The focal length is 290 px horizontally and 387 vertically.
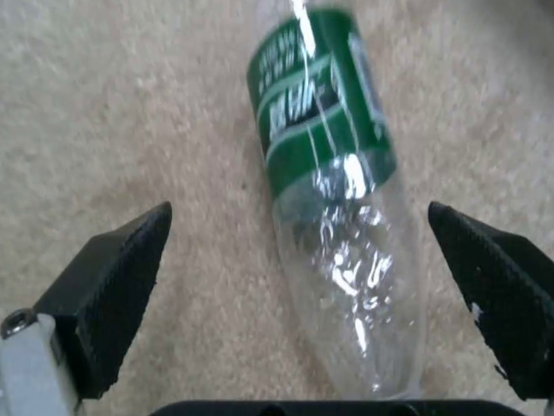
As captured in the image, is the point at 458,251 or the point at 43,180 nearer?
the point at 458,251

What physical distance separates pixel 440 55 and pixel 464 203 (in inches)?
4.03

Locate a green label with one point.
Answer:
(321, 124)

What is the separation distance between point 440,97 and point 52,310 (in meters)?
0.26

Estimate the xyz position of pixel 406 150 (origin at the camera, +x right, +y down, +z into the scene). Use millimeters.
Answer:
(93, -31, 212)

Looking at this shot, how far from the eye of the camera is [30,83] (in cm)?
21.6

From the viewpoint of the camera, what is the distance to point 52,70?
221 mm

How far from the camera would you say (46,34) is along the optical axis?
0.23 meters

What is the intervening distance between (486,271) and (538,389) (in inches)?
0.98

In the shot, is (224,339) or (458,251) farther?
(224,339)

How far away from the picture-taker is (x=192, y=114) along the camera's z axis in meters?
0.21

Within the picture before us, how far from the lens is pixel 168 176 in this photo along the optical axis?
197mm

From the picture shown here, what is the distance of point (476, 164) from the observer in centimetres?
21.1

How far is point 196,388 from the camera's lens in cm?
15.8

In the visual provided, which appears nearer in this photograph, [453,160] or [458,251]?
[458,251]

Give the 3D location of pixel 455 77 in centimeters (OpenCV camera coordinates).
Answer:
(14.3, -7.8, 23.5)

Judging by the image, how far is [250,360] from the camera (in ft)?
0.54

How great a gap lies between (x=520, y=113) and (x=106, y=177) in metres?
0.30
